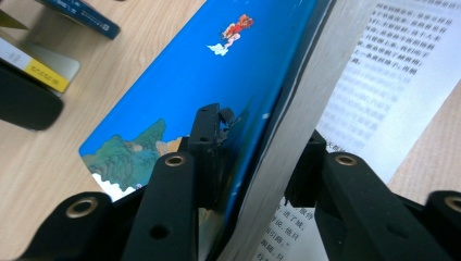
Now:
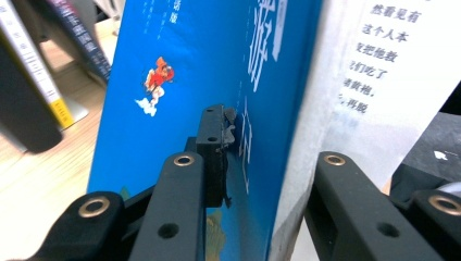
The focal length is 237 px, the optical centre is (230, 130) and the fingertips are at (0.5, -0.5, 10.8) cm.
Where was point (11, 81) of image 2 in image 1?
out of view
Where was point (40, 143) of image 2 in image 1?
[41, 119]
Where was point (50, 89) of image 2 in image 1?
[12, 52]
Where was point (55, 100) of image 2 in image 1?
[28, 64]
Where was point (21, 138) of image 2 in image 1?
[20, 123]
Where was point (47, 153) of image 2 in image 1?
[56, 125]
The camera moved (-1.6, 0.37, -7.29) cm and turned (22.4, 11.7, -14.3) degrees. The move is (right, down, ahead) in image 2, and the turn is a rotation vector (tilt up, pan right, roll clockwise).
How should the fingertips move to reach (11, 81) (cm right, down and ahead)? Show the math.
In image 1: out of view, so can't triangulate
Estimated depth ≈ 20.9 cm
Right of the camera ≈ -19.5 cm
Down from the camera ≈ -4.4 cm
Offset = (right, down, depth) - fingertips = (-19.5, -4.4, 20.9) - (0.5, -0.5, 10.8) = (-20.0, -3.9, 10.1) cm
Would the fingertips close on that exact spot? no
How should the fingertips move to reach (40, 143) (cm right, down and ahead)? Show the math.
In image 1: (41, 119)
Lens distortion: small
Without the rotation = (41, 119) rotated by (-22.4, -11.7, 14.3) degrees = (-62, 155)
Disparity in x = -62 - 40 = -102 px
Pixels from centre = -62 - 230 = -292 px
Depth = (focal length × move right - pixels from centre × move ahead) / disparity = (237 × (-1.6) - (-292) × (-7.29)) / (-102) = (-379.2 - 2128.68) / (-102) = -2507.88 / (-102) = 24.6 cm
Right of the camera ≈ -20.0 cm
Down from the camera ≈ 1.3 cm
Offset = (right, down, depth) - fingertips = (-20.0, 1.3, 24.6) - (0.5, -0.5, 10.8) = (-20.5, 1.8, 13.8) cm
Would the fingertips close on that exact spot? no
